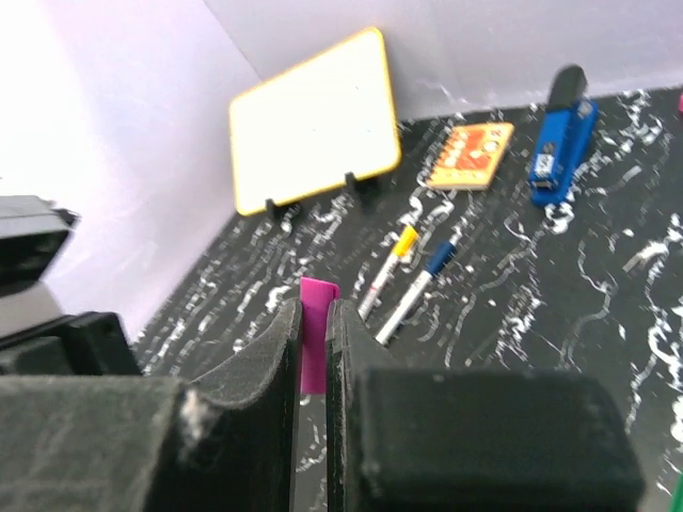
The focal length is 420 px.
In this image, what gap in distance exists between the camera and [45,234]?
169 mm

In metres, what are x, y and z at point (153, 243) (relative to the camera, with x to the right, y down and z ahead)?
(-0.326, -0.028, 0.720)

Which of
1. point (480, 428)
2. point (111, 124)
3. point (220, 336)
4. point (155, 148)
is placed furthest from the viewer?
point (155, 148)

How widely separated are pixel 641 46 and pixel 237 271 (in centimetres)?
57.2

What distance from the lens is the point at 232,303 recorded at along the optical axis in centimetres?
60.1

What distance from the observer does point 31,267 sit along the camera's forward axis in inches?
7.11

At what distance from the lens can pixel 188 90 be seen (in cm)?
72.4

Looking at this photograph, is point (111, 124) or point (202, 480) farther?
point (111, 124)

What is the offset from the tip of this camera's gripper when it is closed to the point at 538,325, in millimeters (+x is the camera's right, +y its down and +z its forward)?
(169, 37, 193)

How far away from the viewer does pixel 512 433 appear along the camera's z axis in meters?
0.031

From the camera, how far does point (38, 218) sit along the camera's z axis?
0.171 metres

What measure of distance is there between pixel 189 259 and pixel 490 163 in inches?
20.99

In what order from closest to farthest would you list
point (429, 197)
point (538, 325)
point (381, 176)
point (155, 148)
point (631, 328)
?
point (631, 328), point (538, 325), point (429, 197), point (381, 176), point (155, 148)

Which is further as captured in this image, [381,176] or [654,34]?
[381,176]

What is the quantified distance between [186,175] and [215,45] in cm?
23.9

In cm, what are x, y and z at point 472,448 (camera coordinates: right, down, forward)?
(0.9, 1.4, 3.0)

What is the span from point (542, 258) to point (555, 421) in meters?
0.385

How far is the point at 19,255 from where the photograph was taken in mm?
168

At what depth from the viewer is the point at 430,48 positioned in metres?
0.570

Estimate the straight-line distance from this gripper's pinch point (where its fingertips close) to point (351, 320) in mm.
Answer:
34

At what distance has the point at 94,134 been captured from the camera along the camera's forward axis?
638 mm

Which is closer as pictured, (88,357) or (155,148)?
(88,357)

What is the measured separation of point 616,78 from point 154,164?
667 millimetres

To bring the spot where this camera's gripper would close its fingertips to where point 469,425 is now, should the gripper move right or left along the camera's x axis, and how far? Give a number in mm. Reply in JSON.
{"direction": "right", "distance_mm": 18}

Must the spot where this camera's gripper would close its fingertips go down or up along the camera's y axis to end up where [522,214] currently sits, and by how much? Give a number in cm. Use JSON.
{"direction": "up", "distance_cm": 6.2}

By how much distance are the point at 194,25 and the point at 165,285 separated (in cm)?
45.3

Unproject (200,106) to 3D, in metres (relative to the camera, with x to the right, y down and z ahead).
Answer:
(-0.253, -0.273, 0.742)
